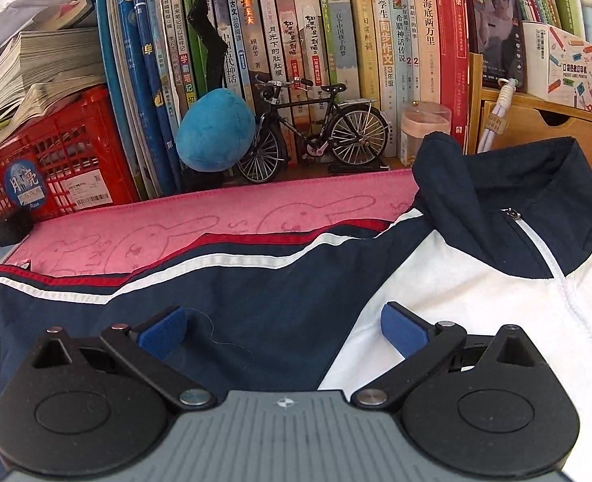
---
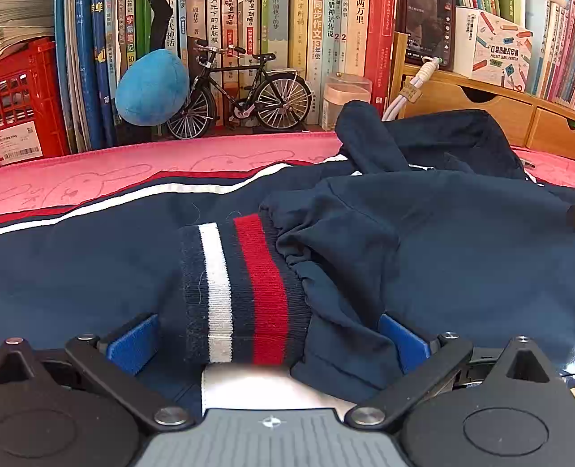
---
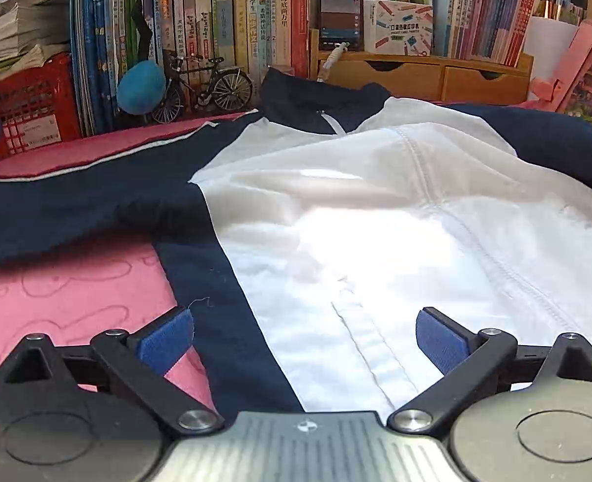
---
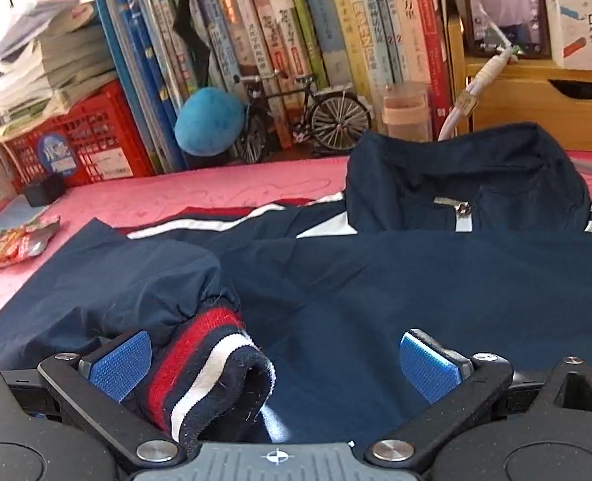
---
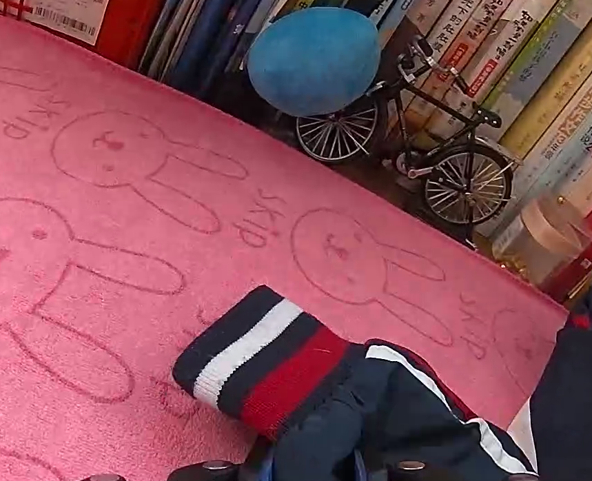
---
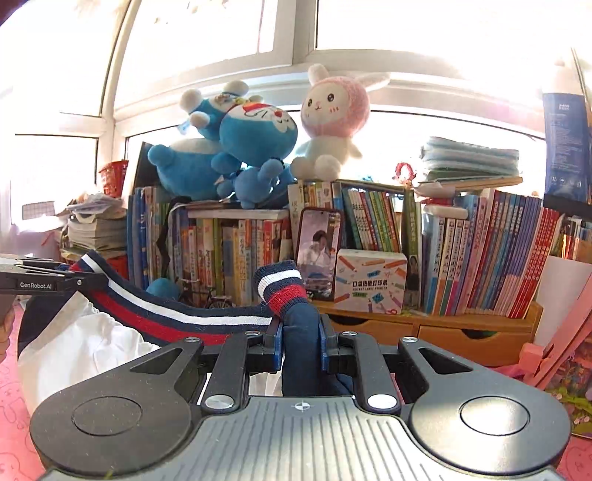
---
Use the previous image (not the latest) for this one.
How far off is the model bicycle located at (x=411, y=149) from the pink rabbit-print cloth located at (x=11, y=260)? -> approx. 27 centimeters
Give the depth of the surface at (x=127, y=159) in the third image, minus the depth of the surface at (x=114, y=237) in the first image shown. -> 14 centimeters
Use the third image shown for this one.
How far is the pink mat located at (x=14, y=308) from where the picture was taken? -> approx. 22 centimeters
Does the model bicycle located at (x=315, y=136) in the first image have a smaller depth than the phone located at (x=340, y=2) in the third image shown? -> yes
